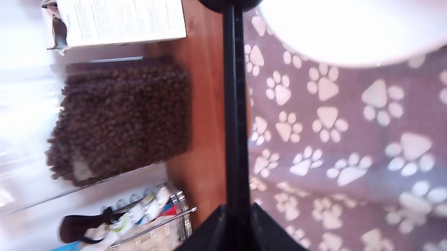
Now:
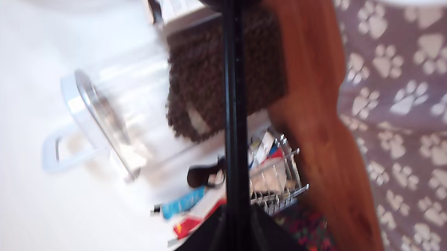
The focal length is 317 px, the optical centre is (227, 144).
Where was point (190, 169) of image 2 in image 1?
[65, 218]
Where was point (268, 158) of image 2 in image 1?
[160, 215]
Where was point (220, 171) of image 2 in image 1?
[102, 226]
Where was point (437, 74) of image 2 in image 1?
[331, 142]
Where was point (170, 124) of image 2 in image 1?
[49, 163]
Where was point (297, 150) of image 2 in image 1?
[193, 209]
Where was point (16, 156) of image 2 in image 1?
out of view
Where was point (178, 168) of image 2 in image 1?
[48, 217]
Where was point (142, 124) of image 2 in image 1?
[13, 157]
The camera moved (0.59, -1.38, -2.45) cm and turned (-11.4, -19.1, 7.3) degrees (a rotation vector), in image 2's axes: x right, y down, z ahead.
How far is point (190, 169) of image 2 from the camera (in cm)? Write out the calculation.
In image 1: (65, 218)
Lens distortion: small
With the camera's turn undone = (65, 218) rotated by (11.4, 19.1, -7.3) degrees = (191, 160)
Parallax in y = 160 − 169 = -9 px, too small to triangulate
Depth by eye ≈ 50.2 cm
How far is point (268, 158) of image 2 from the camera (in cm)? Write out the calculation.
In image 1: (160, 215)
Lens distortion: small
With the camera's turn undone = (160, 215) rotated by (11.4, 19.1, -7.3) degrees = (273, 151)
Parallax in y = 151 − 158 = -7 px, too small to triangulate
Depth by eye ≈ 55.6 cm
